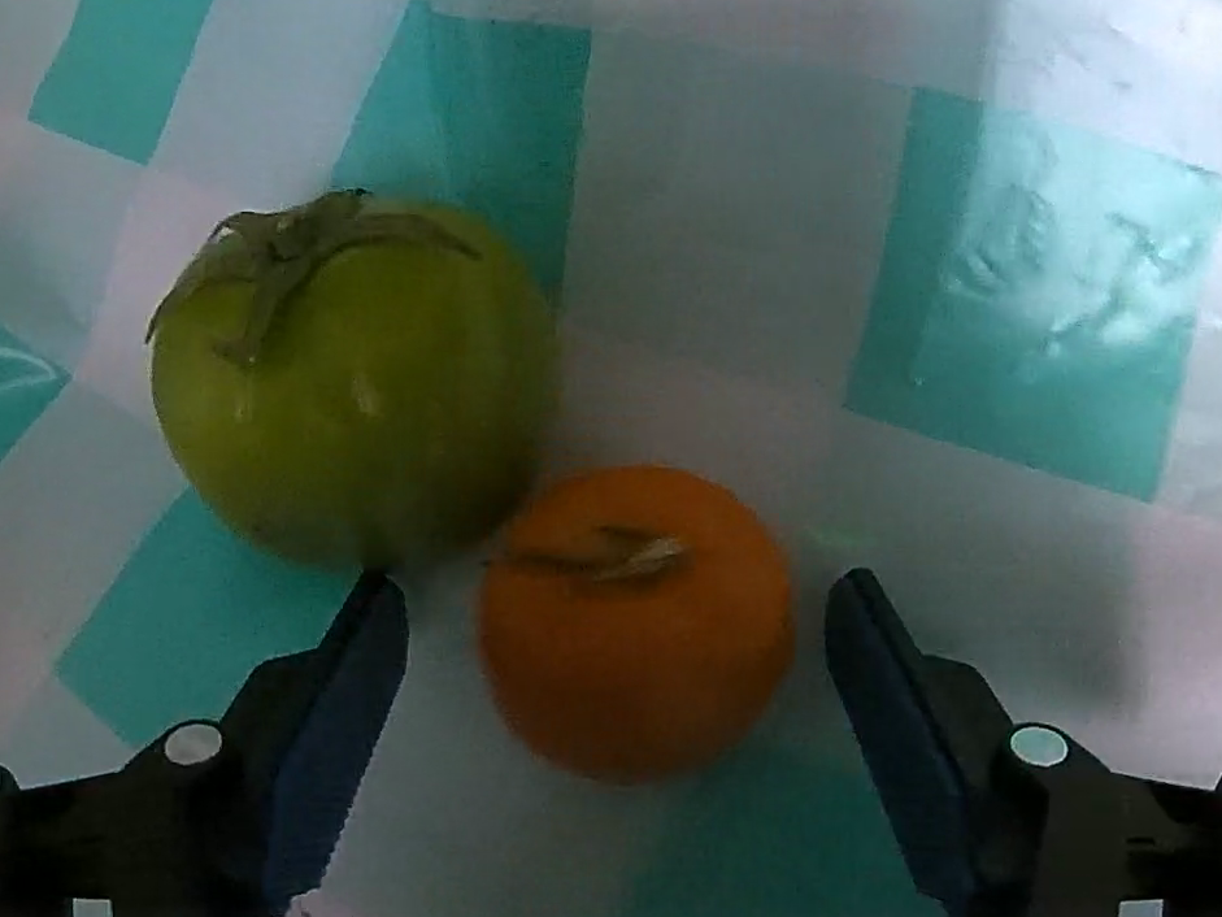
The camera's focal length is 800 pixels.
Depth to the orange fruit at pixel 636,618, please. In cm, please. 9.3 cm
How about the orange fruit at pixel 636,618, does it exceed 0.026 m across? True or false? True
